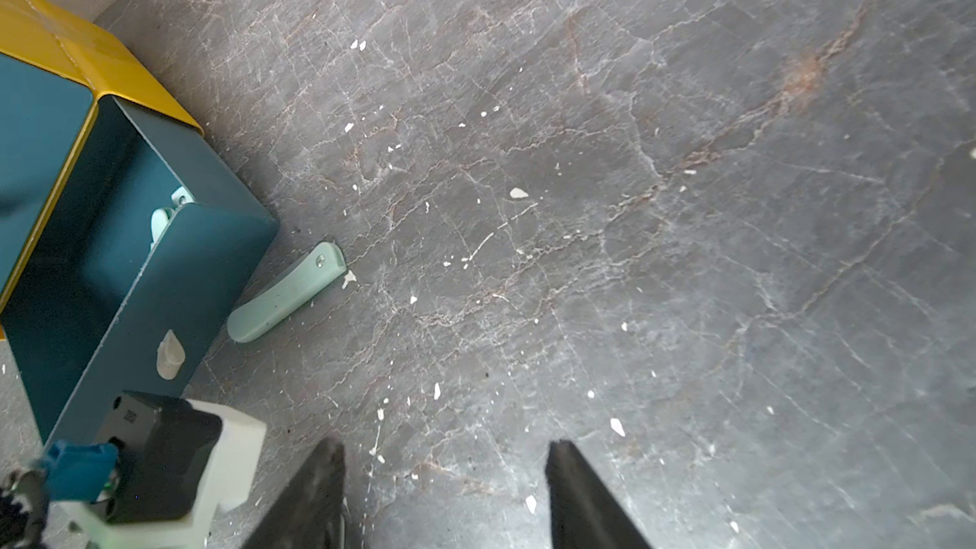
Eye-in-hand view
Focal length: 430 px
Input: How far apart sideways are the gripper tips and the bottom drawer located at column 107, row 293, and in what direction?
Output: left by 28.5 centimetres
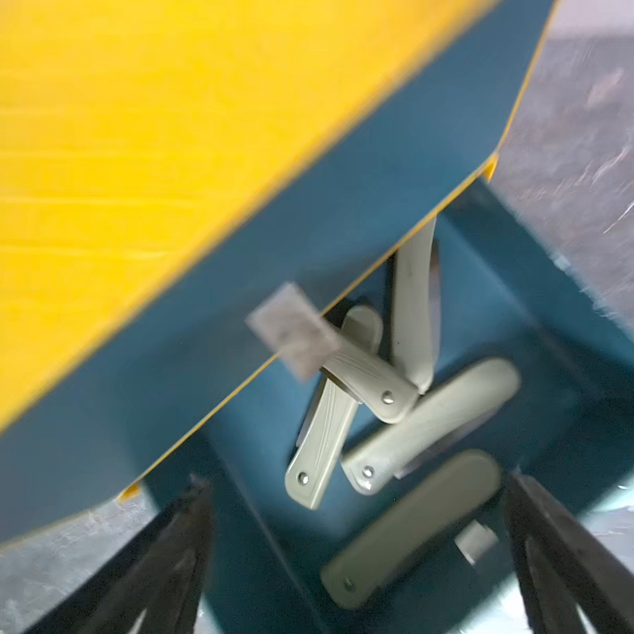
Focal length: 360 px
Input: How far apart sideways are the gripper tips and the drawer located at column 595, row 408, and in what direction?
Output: right by 11.5 centimetres
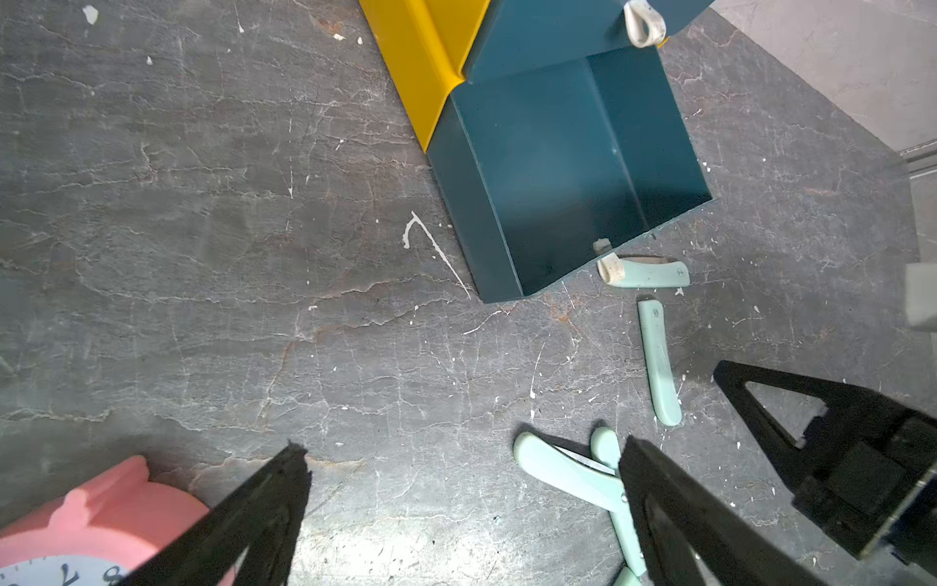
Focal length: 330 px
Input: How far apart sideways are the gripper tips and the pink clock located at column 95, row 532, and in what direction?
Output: left by 14.4 centimetres
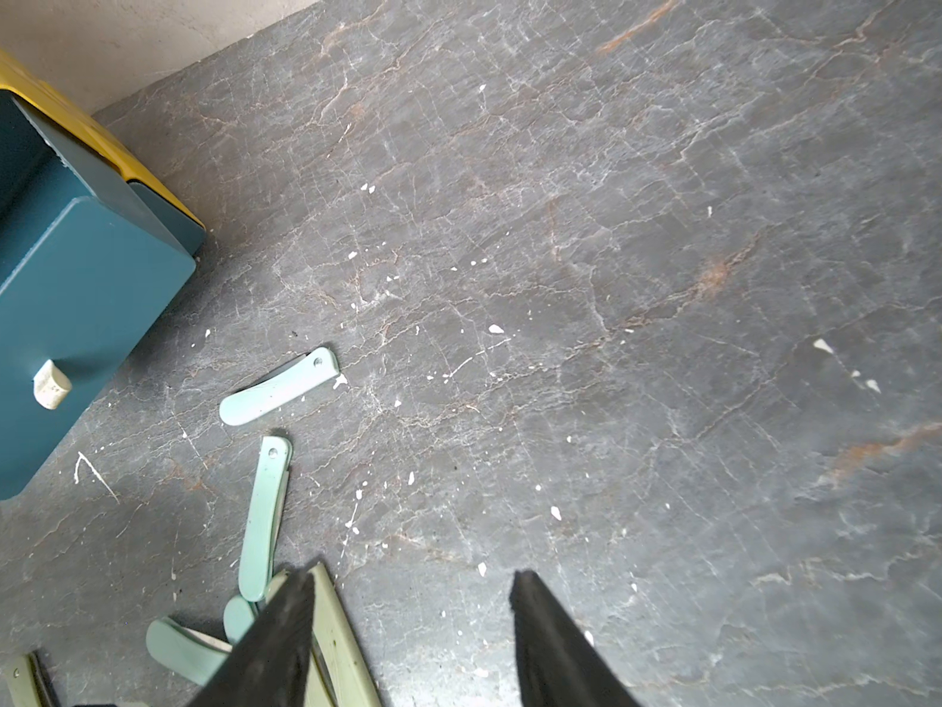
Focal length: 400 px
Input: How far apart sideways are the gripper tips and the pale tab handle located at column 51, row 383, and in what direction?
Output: left by 18.8 centimetres
